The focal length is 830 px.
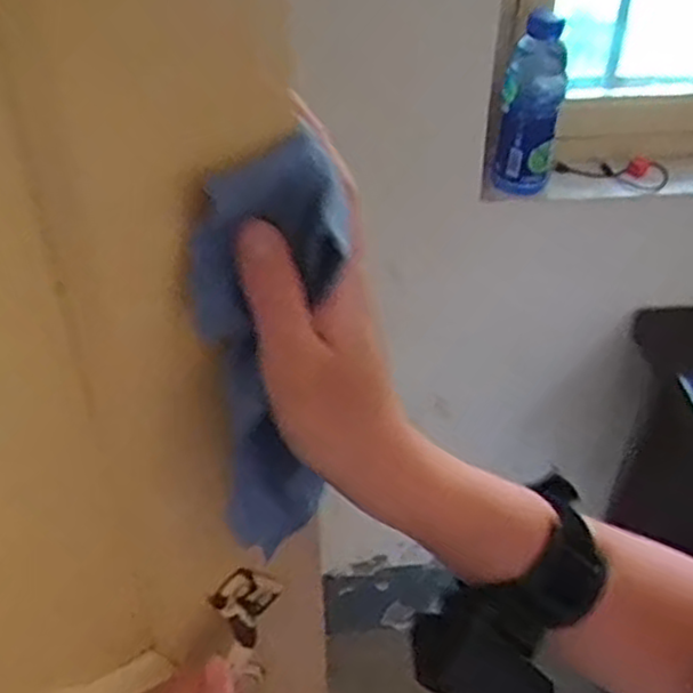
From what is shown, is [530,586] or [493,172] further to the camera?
[493,172]

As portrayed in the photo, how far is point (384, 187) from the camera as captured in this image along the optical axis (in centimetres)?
104.5

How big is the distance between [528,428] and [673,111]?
0.54m

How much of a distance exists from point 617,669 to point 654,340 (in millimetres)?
847

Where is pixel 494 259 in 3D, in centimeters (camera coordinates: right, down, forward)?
(19.4, -11.4, 109.1)

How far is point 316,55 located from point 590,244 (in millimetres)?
403

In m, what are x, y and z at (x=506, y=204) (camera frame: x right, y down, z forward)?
(0.191, -0.170, 0.996)

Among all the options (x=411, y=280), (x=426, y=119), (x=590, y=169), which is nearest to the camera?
(x=426, y=119)

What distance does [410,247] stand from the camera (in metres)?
1.11

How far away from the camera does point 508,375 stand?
1.27m

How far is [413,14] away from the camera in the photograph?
0.82m

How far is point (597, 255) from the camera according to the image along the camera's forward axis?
103.9cm

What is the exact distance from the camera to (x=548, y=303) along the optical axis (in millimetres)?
1129

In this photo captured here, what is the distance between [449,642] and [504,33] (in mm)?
682

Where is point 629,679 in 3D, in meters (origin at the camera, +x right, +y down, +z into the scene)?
(0.133, 0.157, 0.398)

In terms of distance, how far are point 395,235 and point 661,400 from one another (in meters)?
0.50

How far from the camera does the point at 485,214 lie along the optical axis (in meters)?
1.02

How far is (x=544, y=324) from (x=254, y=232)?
0.94m

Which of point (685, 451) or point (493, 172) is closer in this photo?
point (493, 172)

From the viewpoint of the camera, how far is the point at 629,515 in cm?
141.6

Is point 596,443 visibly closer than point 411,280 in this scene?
No

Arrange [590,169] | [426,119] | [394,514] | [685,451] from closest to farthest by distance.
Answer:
[394,514] < [426,119] < [590,169] < [685,451]

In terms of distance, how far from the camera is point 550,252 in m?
1.04
